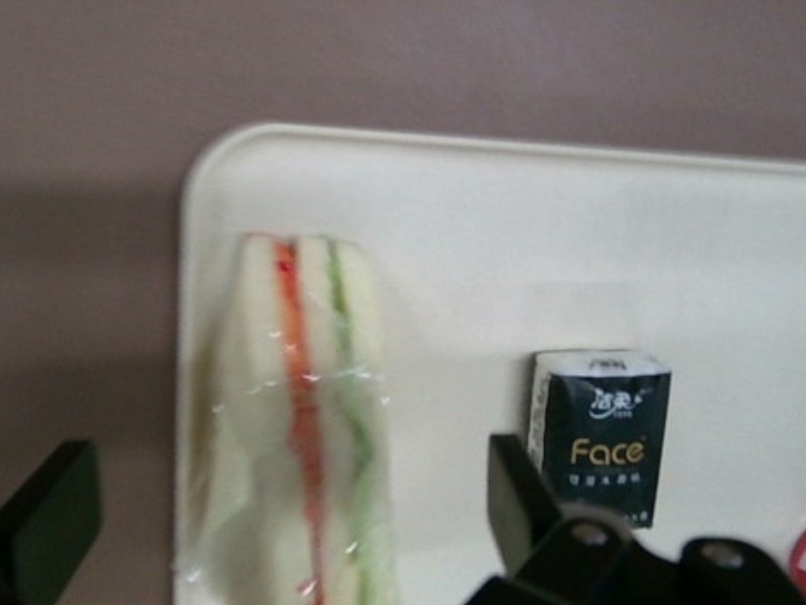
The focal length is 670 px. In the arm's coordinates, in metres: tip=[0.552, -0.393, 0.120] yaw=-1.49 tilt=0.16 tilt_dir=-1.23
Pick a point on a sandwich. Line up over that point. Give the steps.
Sandwich: at (300, 444)
Spot straight below the gripper: (316, 354)
Error right in the image ≈ -0.007 m
Error up in the image ≈ -0.027 m
Image right, in the arm's axes = (cos(yaw), sin(yaw)) = (cos(-1.49), sin(-1.49)) = (0.081, -0.997)
Image up, in the arm's axes = (-sin(yaw), cos(yaw)) = (0.997, 0.081)
Move = error right × image right + error up × image up = -0.007 × (0.081, -0.997) + (-0.027) × (0.997, 0.081) = (-0.027, 0.005) m
Goal = tip + move = (0.552, -0.393) + (-0.027, 0.005) = (0.525, -0.388) m
Length of the move = √((-0.027)² + 0.005²) = 0.027 m
Lined up before moving (within 0.02 m)? 0.027 ≥ 0.02, so no
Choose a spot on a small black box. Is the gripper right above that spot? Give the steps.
Small black box: at (599, 434)
Spot straight below the gripper: (316, 354)
Error right in the image ≈ 0.115 m
Error up in the image ≈ -0.046 m
Image right, in the arm's axes = (cos(yaw), sin(yaw)) = (cos(-1.49), sin(-1.49)) = (0.081, -0.997)
Image up, in the arm's axes = (-sin(yaw), cos(yaw)) = (0.997, 0.081)
Move = error right × image right + error up × image up = 0.115 × (0.081, -0.997) + (-0.046) × (0.997, 0.081) = (-0.037, -0.118) m
Goal = tip + move = (0.552, -0.393) + (-0.037, -0.118) = (0.515, -0.511) m
Length of the move = √((-0.037)² + (-0.118)²) = 0.124 m
Lined up (within 0.02 m)? 0.124 ≥ 0.02, so no
